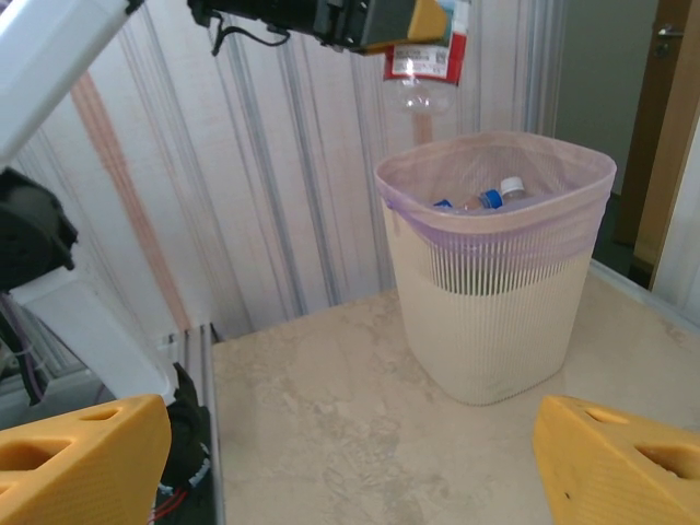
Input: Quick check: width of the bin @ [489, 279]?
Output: My estimate is 241 millimeters.
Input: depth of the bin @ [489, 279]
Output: Roughly 470 millimeters from the viewpoint.
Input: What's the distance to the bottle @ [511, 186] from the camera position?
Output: 622 millimeters from the camera.
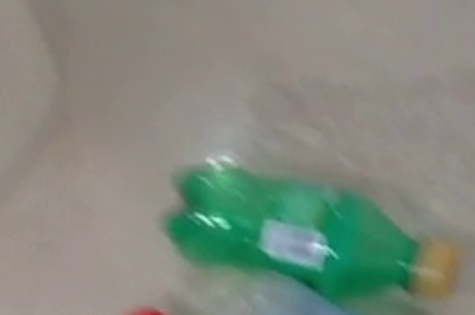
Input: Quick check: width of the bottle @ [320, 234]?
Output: My estimate is 54 millimeters.
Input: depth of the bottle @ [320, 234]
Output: Roughly 408 millimeters from the viewpoint.
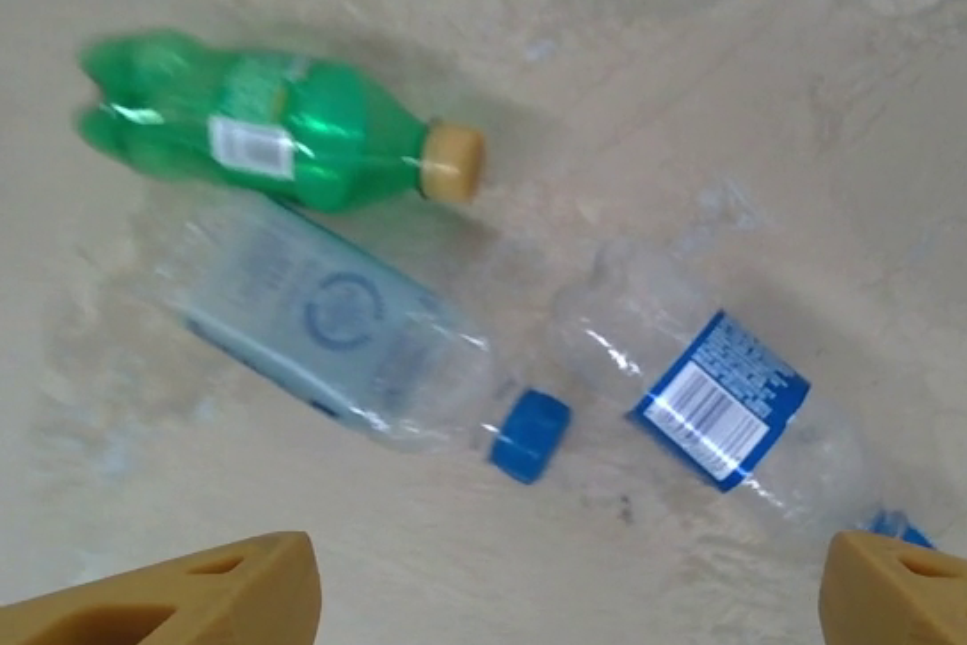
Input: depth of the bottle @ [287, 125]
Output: Roughly 257 millimeters from the viewpoint.
